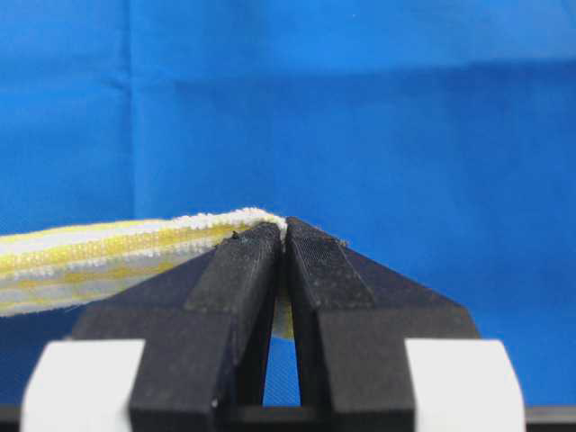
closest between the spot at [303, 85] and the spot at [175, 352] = spot at [175, 352]
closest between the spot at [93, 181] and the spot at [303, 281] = spot at [303, 281]
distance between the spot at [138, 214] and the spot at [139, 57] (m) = 0.09
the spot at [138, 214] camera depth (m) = 0.27
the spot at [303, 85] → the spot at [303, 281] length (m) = 0.22
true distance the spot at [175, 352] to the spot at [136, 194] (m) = 0.20
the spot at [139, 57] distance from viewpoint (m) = 0.31
